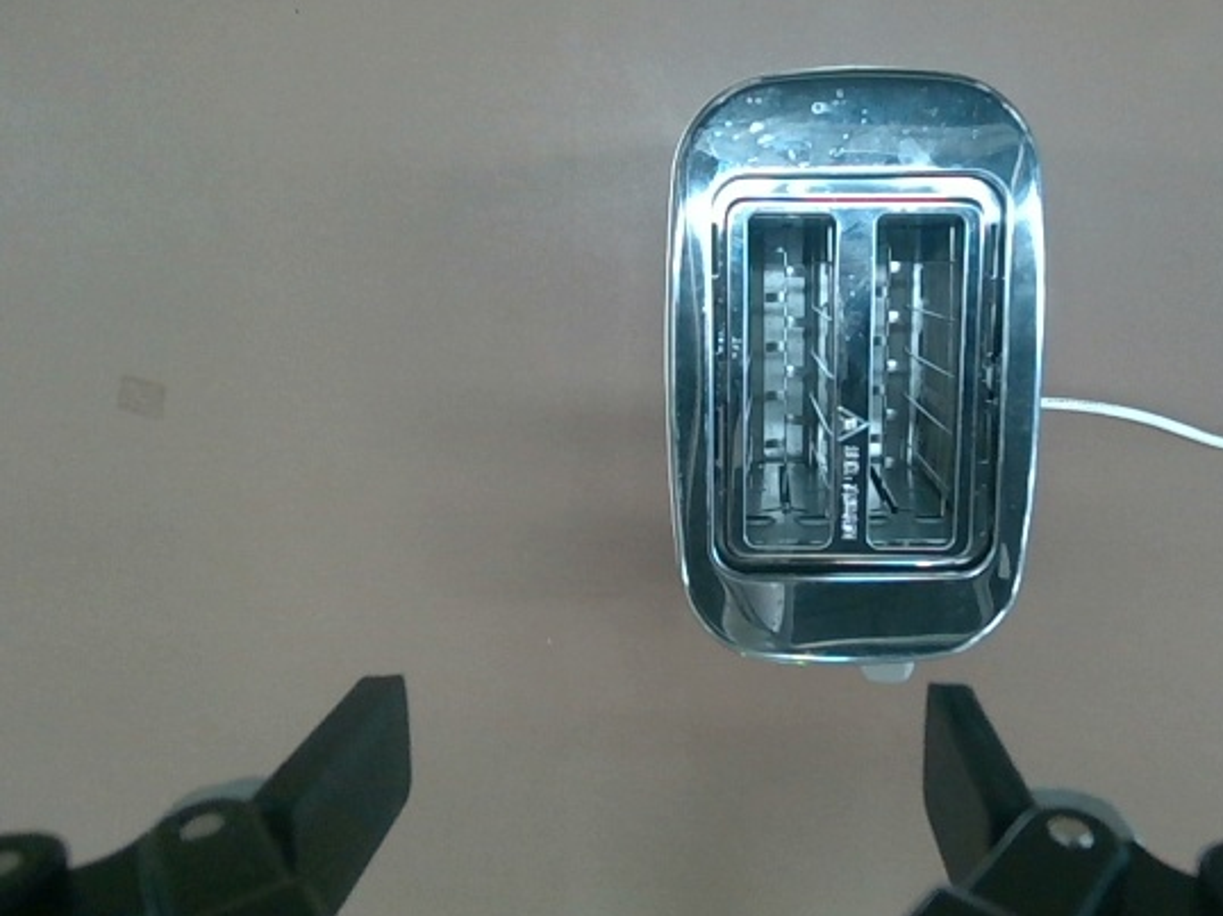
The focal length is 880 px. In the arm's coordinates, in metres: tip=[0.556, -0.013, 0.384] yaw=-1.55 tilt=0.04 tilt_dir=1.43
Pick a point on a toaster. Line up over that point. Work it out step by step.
Toaster: at (853, 392)
Going straight down, the gripper lands at: (720, 470)
Gap right in the image ≈ 0.056 m
Gap up in the image ≈ 0.033 m
Image right, in the arm's axes = (cos(yaw), sin(yaw)) = (cos(-1.55), sin(-1.55)) = (0.021, -1.000)
Image up, in the arm's axes = (-sin(yaw), cos(yaw)) = (1.000, 0.021)
Move = gap right × image right + gap up × image up = 0.056 × (0.021, -1.000) + 0.033 × (1.000, 0.021) = (0.034, -0.055) m
Goal = tip + move = (0.556, -0.013) + (0.034, -0.055) = (0.590, -0.068) m
Distance to move = √(0.034² + (-0.055)²) = 0.065 m
Already lined up (within 0.02 m)? 0.065 ≥ 0.02, so no
